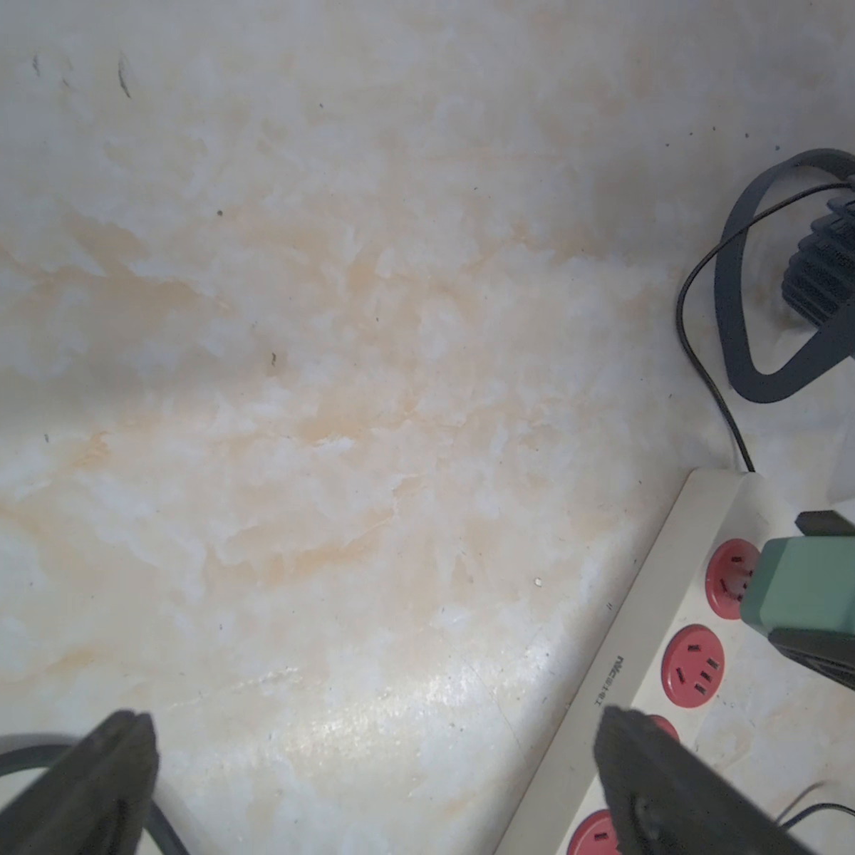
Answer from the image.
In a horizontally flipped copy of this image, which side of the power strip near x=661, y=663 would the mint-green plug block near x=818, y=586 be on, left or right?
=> Left
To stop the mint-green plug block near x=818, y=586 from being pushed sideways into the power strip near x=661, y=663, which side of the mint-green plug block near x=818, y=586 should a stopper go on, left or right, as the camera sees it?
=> Left
